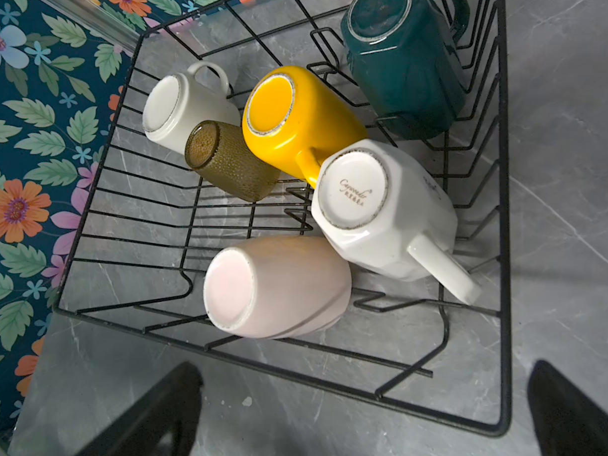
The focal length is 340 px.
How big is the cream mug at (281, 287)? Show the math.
True size ≈ 12.1 cm
Edges: (203, 287), (350, 287)
Size in the image = 350 - 203 = 147 px
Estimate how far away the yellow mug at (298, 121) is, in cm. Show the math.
True size ≈ 7.8 cm
Edges: (261, 158), (332, 90)
Size in the image = √((332 - 261)² + (158 - 90)²) = 98 px
Depth = focal length · true size / size in the image = 340 · 7.8 / 98 = 27.1 cm
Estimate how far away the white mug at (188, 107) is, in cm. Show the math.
True size ≈ 11.7 cm
Edges: (144, 131), (229, 86)
Size in the image = √((229 - 144)² + (131 - 86)²) = 96 px
Depth = focal length · true size / size in the image = 340 · 11.7 / 96 = 41.4 cm
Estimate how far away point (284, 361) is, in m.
0.35
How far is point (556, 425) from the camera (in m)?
0.08
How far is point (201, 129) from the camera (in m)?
0.34
